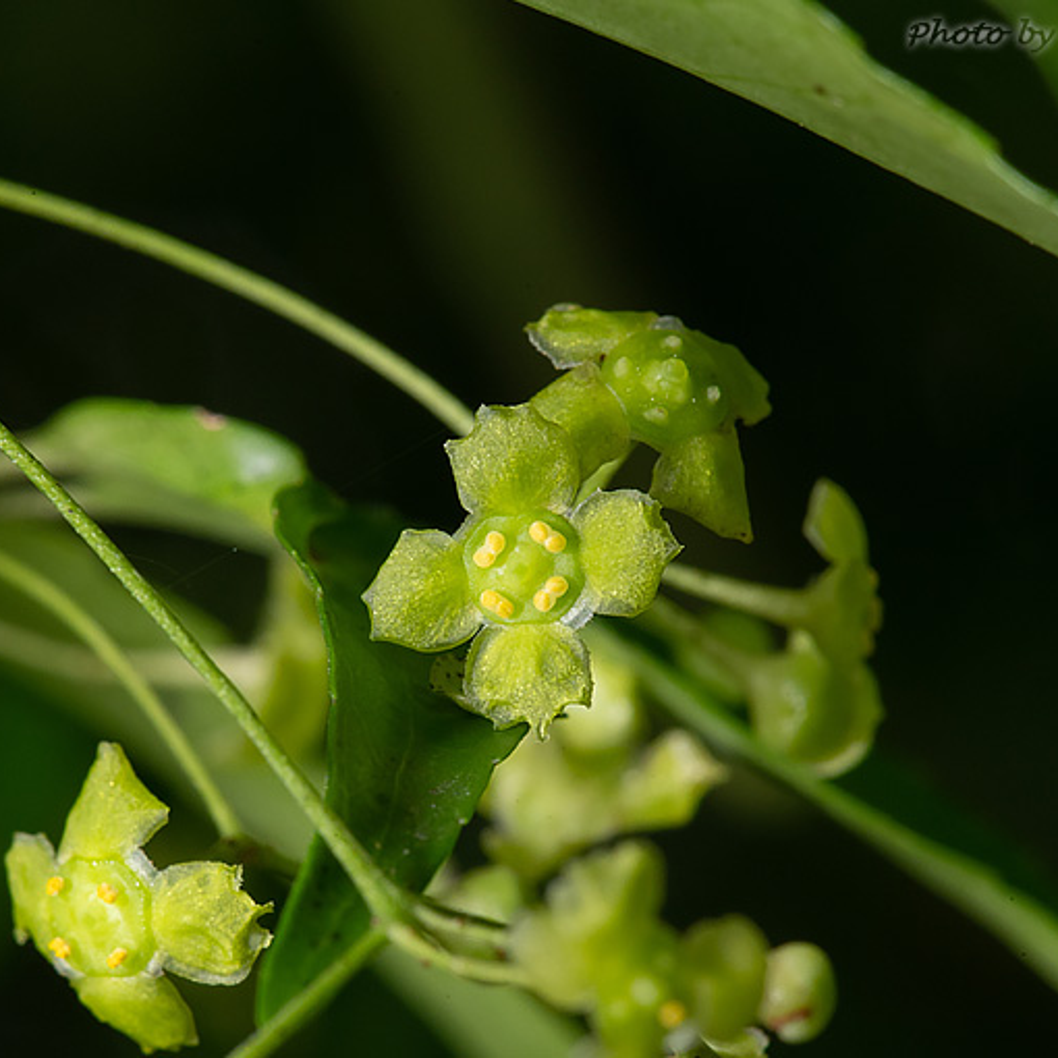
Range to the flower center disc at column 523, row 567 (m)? 0.060 meters
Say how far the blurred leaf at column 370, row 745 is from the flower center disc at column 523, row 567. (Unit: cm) 0.6 centimeters
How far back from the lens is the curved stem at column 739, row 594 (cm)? 6.6 centimeters
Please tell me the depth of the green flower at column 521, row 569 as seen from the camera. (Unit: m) 0.060 meters
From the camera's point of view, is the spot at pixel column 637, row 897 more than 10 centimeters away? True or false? False
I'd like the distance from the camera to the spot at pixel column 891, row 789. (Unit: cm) 7.2 centimeters
